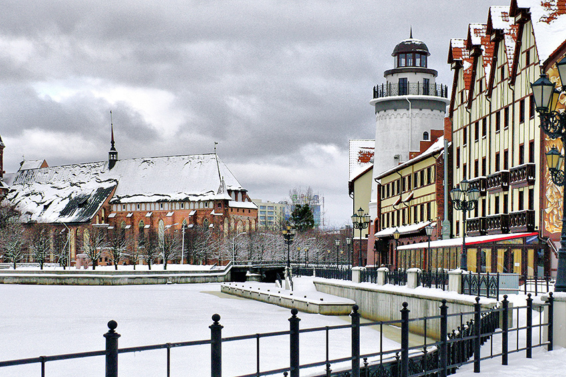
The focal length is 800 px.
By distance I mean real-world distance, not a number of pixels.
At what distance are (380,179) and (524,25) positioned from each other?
31433mm

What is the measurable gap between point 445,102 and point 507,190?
32679 millimetres

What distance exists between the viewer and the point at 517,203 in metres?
42.2

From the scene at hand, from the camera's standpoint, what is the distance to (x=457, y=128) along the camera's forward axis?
53.3m

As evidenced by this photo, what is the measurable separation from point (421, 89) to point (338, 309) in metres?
38.2

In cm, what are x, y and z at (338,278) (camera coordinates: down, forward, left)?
(581, 5158, -357)

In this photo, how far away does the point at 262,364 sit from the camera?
21.3 m

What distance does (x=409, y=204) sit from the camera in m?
62.4

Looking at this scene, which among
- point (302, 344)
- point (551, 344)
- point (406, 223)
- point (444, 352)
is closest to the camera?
point (444, 352)

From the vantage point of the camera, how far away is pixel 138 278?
7541 cm

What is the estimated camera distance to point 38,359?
7079mm

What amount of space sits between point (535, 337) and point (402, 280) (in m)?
19.3

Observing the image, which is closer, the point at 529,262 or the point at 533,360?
the point at 533,360

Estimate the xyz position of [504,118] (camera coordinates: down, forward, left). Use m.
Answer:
(-3.91, 44.11, -12.36)

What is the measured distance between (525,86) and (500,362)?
29.9m

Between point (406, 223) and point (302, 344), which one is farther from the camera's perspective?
point (406, 223)

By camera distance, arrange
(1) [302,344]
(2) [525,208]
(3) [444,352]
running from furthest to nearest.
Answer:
(2) [525,208], (1) [302,344], (3) [444,352]

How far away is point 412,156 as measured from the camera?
2605 inches

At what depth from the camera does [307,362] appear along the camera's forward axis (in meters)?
21.6

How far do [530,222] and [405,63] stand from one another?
1512 inches

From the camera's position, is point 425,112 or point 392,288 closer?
point 392,288

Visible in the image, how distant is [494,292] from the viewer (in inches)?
1078

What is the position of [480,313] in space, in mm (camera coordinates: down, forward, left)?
(2026, 12899, -3209)
